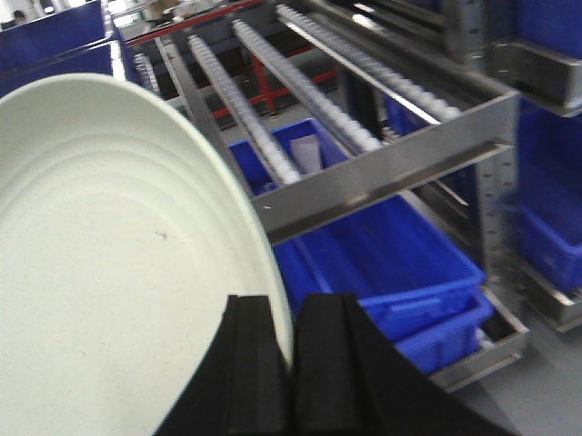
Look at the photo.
Ranking pixel (x=505, y=65) and pixel (x=145, y=388) by depth, the farther comes out as pixel (x=505, y=65).
When pixel (x=539, y=99) and pixel (x=284, y=227) are compared by distance to the camera, the closer is pixel (x=284, y=227).
Of pixel (x=477, y=14) and pixel (x=89, y=316), the camera is farther from pixel (x=477, y=14).
The real-world distance between pixel (x=505, y=65) and pixel (x=145, y=388) is approximately 84 centimetres.
The depth at pixel (x=244, y=214) is 12 centimetres.
In the real scene, pixel (x=284, y=227) and pixel (x=89, y=316) are separated by 50 centimetres, point to point.
